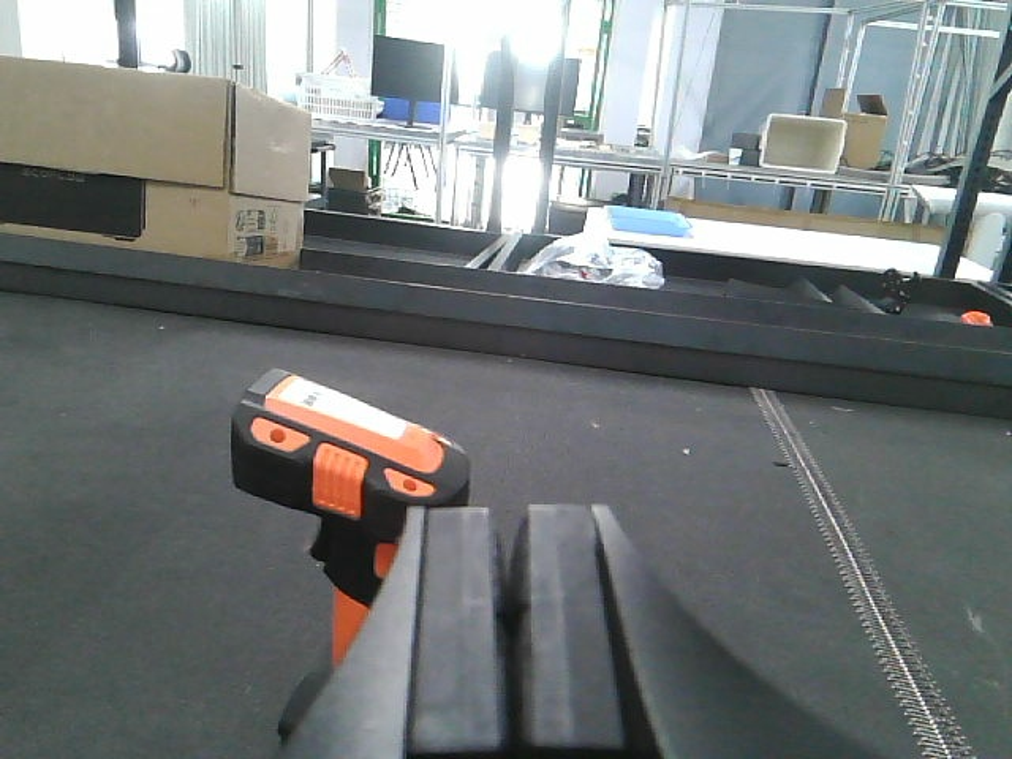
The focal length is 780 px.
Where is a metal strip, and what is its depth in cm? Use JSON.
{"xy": [928, 715], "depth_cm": 44.7}
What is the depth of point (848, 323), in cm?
115.0
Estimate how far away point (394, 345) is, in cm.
98.5
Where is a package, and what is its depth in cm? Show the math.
Position in the image: (181, 165)
Opposite edges: (139, 248), (159, 74)
Span in the image = √((159 − 139)² + (248 − 74)²) = 175 px
True span ≈ 22.0 cm
Depth = focal length × true span ÷ span in the image = 780 × 22.0 ÷ 175 = 98.1 cm
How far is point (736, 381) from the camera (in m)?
0.942
